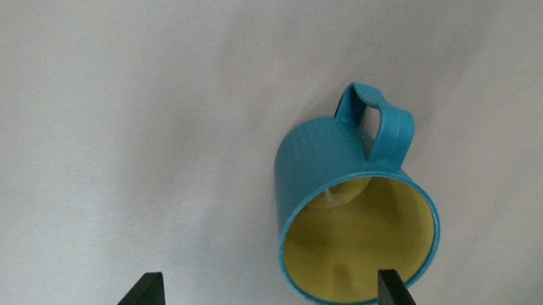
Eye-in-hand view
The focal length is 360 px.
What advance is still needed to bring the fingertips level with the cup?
75 millimetres from the fingertips.
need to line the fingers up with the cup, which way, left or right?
I'm going with right.
